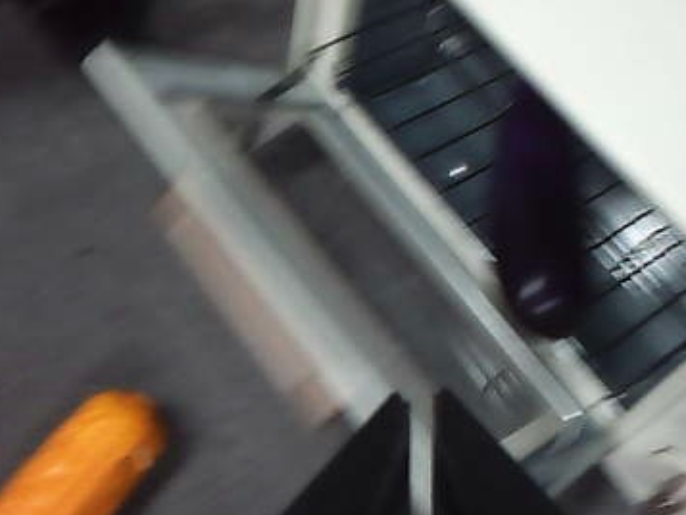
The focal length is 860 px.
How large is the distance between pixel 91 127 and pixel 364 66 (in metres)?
0.18

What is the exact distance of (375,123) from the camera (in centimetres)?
52.3

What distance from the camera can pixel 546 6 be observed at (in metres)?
0.38

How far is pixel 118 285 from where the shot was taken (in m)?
0.50

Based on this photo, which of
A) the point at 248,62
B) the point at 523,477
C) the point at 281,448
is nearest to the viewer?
the point at 523,477

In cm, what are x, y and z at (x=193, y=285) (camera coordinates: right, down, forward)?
(-8.6, 1.6, 50.9)

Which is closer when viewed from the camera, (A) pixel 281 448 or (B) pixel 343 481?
(B) pixel 343 481

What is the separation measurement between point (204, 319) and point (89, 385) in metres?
0.07

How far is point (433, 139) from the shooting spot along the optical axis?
531 millimetres

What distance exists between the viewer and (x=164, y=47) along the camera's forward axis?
0.59m

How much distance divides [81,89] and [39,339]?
17.4 centimetres

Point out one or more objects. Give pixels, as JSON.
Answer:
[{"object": "wire rack", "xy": [633, 260]}, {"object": "eggplant", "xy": [540, 216]}]

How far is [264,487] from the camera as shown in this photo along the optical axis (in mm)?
458

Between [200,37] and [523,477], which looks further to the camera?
[200,37]

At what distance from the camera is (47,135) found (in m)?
0.55

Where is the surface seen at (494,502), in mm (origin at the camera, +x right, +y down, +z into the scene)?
(15, 25, 87)

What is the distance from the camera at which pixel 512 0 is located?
376mm

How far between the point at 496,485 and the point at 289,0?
58.4 cm
